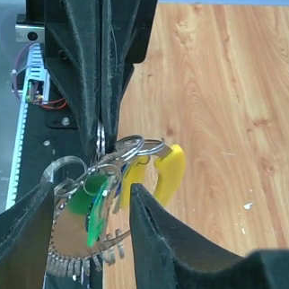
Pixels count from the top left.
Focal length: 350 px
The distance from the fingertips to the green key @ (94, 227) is 26 mm.
